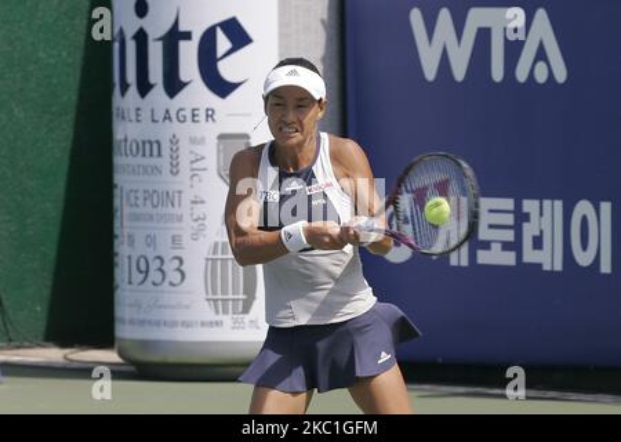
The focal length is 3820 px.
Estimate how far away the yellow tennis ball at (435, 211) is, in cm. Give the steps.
Edges: (438, 196), (438, 226)
Physical size ≈ 9.4 cm
Size in the image = 226 − 196 = 30 px
Depth = focal length × physical size / size in the image = 3820 × 9.4 / 30 = 1196.9 cm
